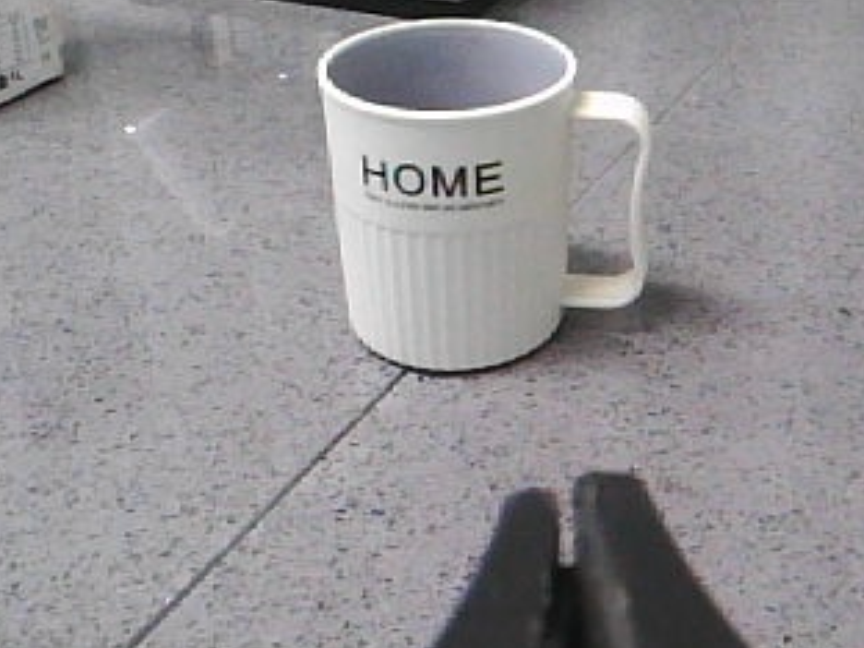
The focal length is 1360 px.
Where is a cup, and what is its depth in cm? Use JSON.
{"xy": [494, 189], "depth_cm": 41.8}
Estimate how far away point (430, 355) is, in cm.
44.9
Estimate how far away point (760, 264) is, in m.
0.517
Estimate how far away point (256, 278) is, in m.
0.509
